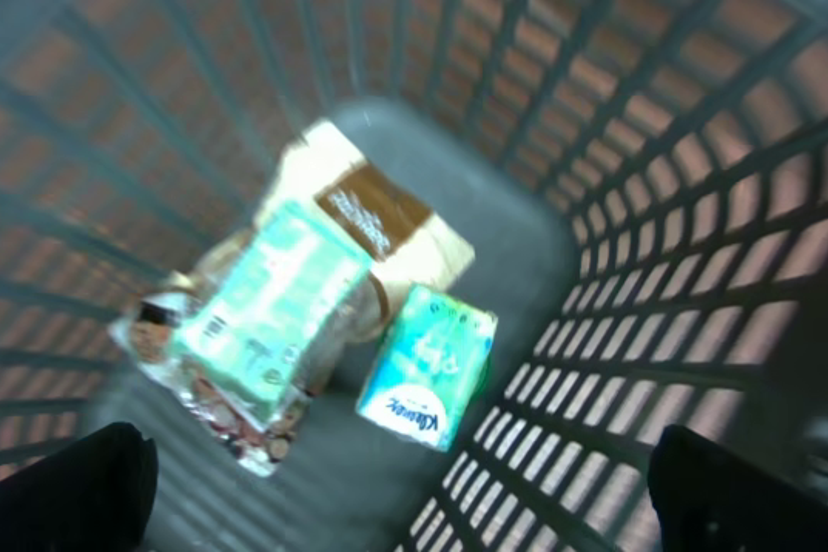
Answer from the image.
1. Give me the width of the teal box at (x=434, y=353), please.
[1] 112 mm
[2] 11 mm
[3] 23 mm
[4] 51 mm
[4] 51 mm
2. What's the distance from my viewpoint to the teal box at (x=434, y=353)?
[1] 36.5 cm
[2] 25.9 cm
[2] 25.9 cm
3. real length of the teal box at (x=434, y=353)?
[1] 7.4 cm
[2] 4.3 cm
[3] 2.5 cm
[1] 7.4 cm
